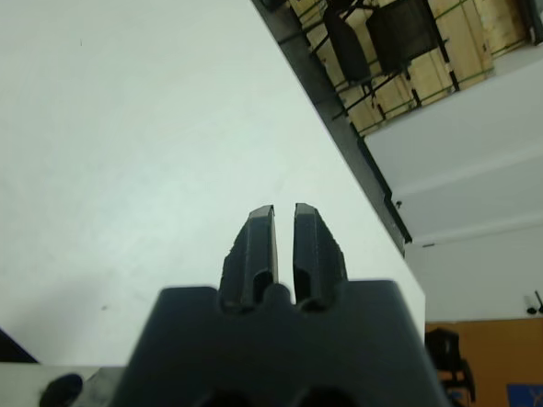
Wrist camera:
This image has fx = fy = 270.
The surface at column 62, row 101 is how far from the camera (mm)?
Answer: 190 mm
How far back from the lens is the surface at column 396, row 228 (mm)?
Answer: 2711 mm
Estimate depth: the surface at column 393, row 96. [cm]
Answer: 231.0 cm
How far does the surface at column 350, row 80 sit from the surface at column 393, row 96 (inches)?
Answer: 30.1 in
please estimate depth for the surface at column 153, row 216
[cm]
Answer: 20.9 cm
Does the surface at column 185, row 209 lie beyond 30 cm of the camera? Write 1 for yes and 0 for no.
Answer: 0
